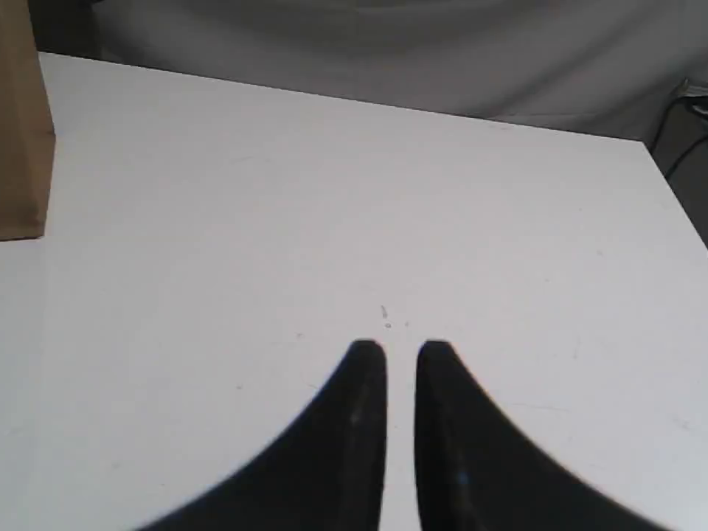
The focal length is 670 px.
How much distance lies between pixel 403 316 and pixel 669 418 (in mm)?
157

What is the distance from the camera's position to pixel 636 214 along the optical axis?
0.531 m

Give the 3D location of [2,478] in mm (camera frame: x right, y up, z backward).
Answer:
(-146, -88, -299)

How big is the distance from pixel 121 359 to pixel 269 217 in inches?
5.99

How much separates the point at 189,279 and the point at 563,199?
30.4 centimetres

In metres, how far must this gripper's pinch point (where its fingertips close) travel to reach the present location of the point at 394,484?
0.207

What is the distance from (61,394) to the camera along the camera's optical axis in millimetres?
337

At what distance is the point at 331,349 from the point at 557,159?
327mm

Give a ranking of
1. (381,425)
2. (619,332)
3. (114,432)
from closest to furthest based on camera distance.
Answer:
(381,425) → (114,432) → (619,332)

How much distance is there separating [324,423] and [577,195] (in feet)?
1.649

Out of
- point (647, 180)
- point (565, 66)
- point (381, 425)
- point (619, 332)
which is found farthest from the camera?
point (565, 66)

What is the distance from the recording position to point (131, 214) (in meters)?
0.457

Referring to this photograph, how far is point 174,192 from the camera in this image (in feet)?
1.582

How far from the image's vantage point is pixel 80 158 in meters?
0.506

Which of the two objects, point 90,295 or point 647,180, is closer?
point 90,295

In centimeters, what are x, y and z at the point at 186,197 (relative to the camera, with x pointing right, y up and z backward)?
(-11.7, 4.8, -48.1)

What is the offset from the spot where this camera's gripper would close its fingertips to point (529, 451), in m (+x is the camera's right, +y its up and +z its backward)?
(0.012, 0.000, 0.042)

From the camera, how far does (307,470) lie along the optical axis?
0.076 meters

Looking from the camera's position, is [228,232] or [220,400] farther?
[228,232]

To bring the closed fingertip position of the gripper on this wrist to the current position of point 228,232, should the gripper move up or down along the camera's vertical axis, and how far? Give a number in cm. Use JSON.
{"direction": "up", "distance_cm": 4.4}

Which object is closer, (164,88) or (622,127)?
(164,88)

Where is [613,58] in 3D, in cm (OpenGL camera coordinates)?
(45.8, 36.5, -114.4)

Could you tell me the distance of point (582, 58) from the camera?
113.7 centimetres

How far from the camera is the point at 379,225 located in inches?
18.84

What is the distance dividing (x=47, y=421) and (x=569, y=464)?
0.247 metres

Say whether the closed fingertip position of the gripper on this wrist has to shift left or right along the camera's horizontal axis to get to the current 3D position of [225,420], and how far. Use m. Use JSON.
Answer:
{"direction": "left", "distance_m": 0.070}

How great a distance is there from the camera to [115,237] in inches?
17.15
